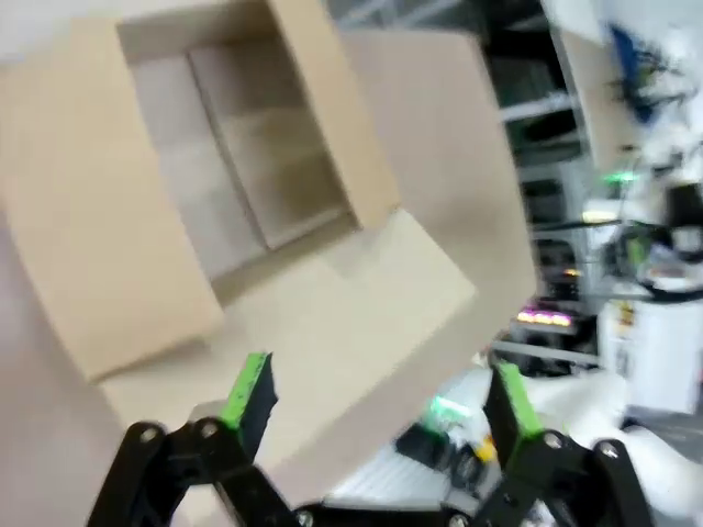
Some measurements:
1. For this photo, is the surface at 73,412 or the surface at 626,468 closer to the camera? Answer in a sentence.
Pretty sure it's the surface at 626,468.
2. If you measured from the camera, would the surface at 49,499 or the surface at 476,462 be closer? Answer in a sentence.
The nearer one is the surface at 49,499.
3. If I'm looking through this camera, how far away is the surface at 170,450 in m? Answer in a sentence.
It's roughly 0.088 meters from the lens.
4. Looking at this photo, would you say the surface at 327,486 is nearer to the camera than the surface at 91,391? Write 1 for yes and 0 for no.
0
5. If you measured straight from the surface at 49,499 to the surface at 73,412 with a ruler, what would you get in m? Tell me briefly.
Close to 0.104 meters.
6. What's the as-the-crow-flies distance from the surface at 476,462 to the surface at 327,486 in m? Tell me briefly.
About 0.380 meters apart.
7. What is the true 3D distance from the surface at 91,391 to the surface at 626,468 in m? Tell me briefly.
Best guess: 0.405 meters.
